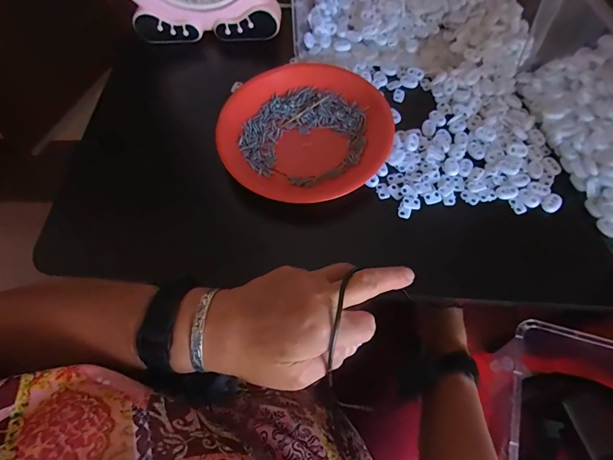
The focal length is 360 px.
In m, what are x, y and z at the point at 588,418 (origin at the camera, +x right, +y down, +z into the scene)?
(0.389, 0.260, 0.491)

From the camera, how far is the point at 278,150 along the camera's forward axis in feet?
1.37

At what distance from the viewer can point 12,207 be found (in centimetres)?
129.0

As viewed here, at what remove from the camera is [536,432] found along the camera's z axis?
0.50 m

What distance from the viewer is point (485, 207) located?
378mm

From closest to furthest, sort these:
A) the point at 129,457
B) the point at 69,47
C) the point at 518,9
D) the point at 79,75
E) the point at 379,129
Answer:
the point at 129,457, the point at 379,129, the point at 518,9, the point at 69,47, the point at 79,75

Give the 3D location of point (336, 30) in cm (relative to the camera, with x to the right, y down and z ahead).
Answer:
(4.1, -27.4, 49.0)

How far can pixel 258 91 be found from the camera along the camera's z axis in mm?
440

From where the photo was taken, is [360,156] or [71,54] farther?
[71,54]

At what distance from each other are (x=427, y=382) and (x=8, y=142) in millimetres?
1490

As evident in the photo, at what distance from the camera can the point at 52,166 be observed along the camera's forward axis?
1243 millimetres

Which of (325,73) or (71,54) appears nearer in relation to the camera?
(325,73)

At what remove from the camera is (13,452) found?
0.18m

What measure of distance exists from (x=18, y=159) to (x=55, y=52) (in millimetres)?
392

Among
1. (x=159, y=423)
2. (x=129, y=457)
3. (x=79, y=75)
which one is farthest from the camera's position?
(x=79, y=75)

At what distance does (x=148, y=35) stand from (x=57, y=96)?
91.1 cm

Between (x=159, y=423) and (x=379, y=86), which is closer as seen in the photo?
(x=159, y=423)

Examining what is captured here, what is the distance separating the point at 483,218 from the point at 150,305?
329mm

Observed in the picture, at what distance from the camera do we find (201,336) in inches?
9.69

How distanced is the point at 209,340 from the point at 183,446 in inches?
2.47

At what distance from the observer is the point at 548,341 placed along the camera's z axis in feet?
1.88

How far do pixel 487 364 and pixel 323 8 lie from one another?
0.59 m

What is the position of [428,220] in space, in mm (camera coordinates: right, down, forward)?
(128, -10, 375)
